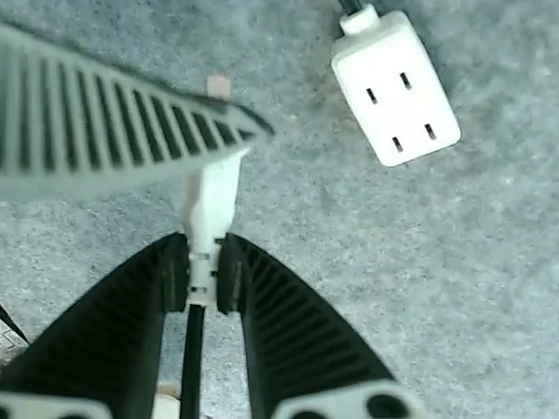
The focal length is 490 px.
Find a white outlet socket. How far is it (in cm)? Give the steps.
Position in the image: (396, 103)
Opposite edges: (358, 13), (421, 154)
Apparent size = √((421 − 358)² + (154 − 13)²) = 154 px
Actual size ≈ 5.5 cm
Distance = focal length × actual size / apparent size = 490 × 5.5 / 154 = 17.5 cm
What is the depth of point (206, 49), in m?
0.18
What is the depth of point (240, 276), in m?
0.12
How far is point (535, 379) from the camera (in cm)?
26.3
